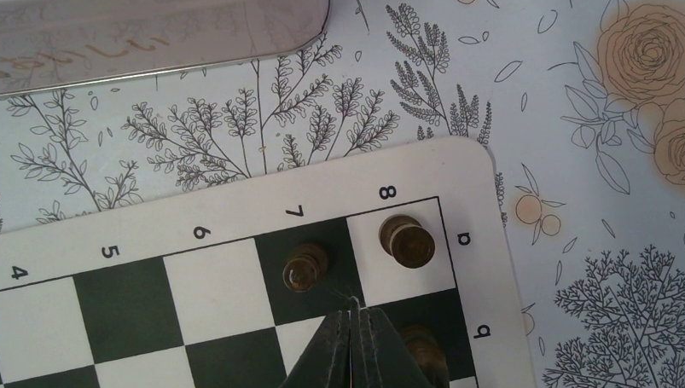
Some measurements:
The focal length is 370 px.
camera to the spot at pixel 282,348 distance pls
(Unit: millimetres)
145 millimetres.
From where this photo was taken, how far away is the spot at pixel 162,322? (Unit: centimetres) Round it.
15 centimetres.
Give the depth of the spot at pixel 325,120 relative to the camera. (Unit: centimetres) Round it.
14 centimetres.
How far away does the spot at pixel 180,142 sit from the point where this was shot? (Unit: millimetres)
146 millimetres.
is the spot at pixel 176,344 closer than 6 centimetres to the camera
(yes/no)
No.
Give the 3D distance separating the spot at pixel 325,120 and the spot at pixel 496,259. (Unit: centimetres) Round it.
9 centimetres.
